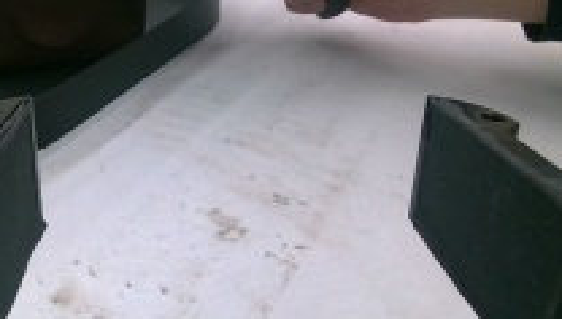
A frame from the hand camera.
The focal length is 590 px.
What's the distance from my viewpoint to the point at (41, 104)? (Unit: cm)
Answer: 27.8cm
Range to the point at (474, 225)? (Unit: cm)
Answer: 9.9cm
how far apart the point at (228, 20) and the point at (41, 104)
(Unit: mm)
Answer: 194mm
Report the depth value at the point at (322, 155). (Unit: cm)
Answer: 30.6cm
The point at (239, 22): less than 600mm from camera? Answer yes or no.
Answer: yes
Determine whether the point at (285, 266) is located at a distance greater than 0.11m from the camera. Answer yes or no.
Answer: yes
